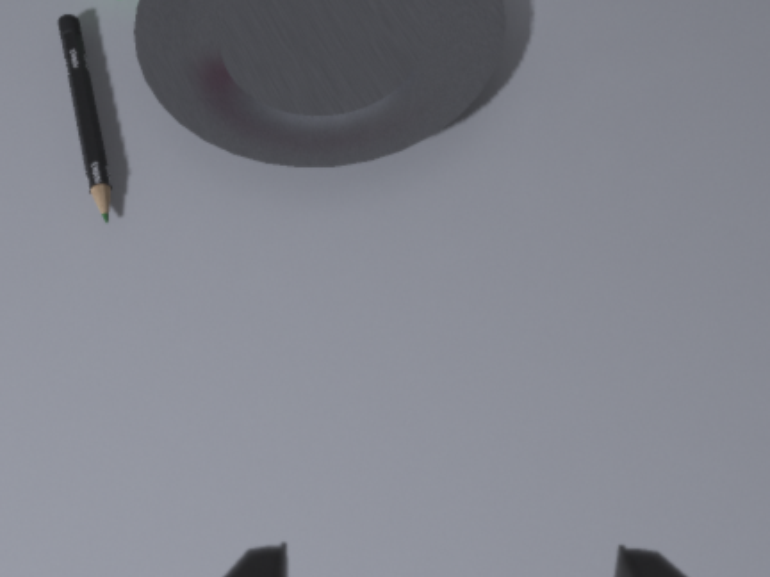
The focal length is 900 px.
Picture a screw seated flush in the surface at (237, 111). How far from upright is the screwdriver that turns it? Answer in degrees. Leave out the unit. 20
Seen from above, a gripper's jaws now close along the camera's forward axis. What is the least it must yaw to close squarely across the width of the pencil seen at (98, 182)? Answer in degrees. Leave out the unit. 74
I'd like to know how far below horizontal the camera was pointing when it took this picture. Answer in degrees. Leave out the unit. 61
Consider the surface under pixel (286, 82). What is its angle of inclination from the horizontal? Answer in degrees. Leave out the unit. 0
